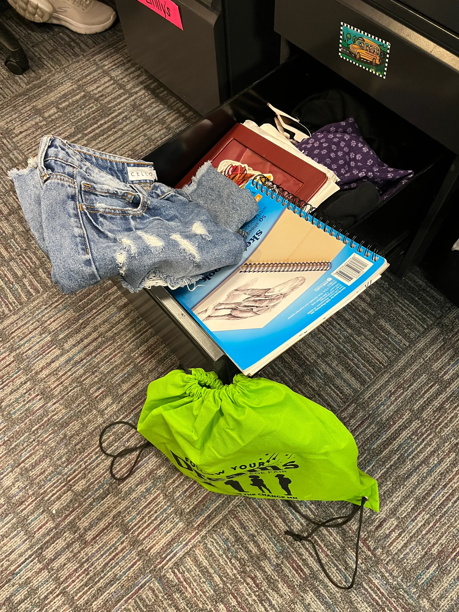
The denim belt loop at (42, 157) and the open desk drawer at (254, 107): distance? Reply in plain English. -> Between the denim belt loop at (42, 157) and the open desk drawer at (254, 107), the distance is 36.3 centimeters.
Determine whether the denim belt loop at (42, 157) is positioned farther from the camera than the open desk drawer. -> no
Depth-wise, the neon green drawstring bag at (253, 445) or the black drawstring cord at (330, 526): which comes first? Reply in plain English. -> The nearer to the camera, of the neon green drawstring bag at (253, 445) and the black drawstring cord at (330, 526), is the neon green drawstring bag.
